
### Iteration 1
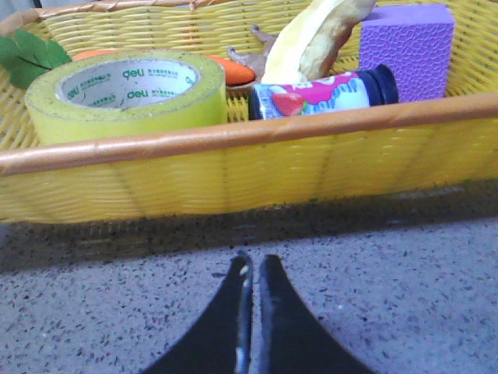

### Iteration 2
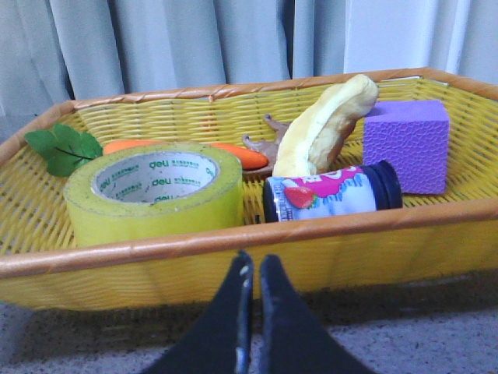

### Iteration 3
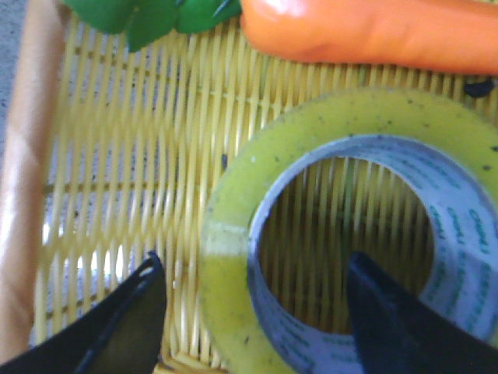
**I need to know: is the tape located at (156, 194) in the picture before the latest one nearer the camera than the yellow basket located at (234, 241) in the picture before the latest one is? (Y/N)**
N

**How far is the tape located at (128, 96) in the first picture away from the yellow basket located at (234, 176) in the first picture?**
Approximately 139 millimetres.

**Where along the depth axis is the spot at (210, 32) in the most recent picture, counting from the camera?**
Somewhere near 176 millimetres.

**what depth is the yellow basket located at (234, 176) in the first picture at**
167 millimetres from the camera.

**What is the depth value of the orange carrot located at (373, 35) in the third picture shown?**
146 millimetres from the camera.

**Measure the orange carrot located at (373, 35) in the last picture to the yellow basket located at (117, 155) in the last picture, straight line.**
I get 108 millimetres.

